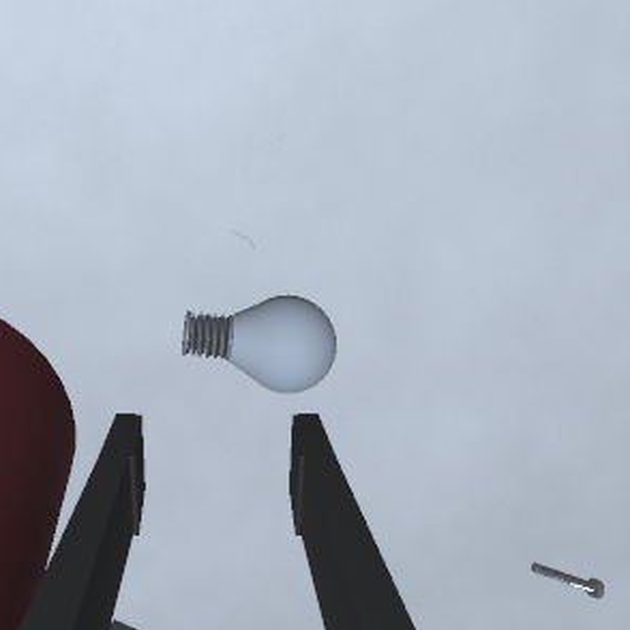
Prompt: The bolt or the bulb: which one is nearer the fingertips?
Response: bulb

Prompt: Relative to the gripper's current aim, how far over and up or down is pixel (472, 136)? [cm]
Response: 6.5 right / 7.7 up

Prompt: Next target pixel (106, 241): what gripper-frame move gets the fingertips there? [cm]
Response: 2.9 left / 5.0 up / 2.2 forward

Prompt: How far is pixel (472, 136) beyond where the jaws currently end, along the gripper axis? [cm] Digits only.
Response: 2.7

